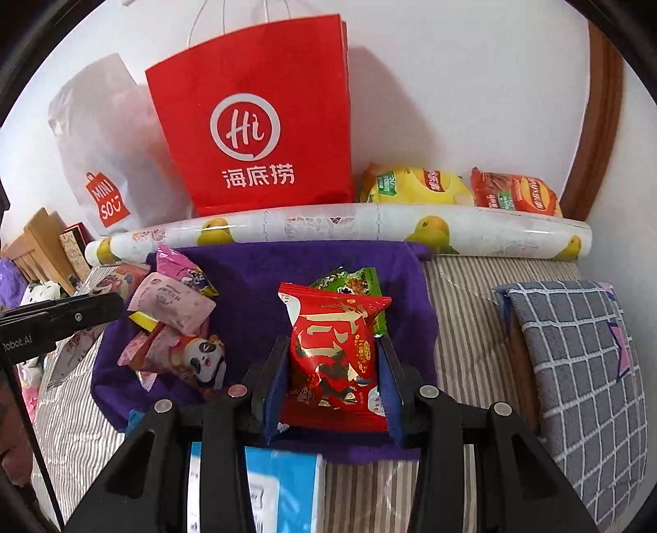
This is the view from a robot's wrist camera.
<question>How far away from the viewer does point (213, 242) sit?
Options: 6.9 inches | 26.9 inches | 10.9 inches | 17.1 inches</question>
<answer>10.9 inches</answer>
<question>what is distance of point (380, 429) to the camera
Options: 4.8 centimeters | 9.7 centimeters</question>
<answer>9.7 centimeters</answer>
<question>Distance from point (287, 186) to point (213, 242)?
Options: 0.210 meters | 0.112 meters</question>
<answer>0.112 meters</answer>
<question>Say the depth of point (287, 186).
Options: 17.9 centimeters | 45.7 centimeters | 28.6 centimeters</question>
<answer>28.6 centimeters</answer>
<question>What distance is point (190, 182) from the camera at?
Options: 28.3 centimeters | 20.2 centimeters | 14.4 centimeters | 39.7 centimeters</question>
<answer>28.3 centimeters</answer>
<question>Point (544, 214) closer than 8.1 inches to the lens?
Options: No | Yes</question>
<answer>No</answer>
